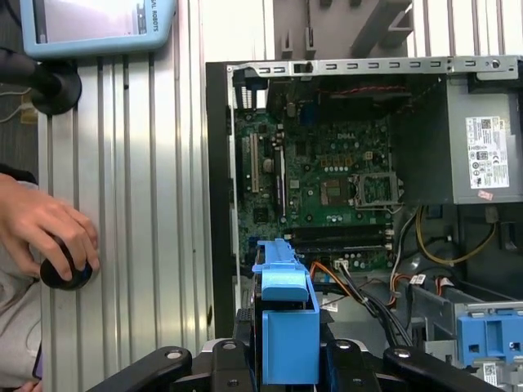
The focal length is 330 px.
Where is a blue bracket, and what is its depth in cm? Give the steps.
Location: (289, 331)
Endpoints: (262, 314), (319, 309)
Apparent size = √((319 − 262)² + (314 − 309)²) = 57 px
Physical size ≈ 2.1 cm
Distance = focal length × physical size ÷ apparent size = 330 × 2.1 ÷ 57 = 12.2 cm
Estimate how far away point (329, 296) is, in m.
0.434
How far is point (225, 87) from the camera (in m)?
0.329
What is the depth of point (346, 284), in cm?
43.7
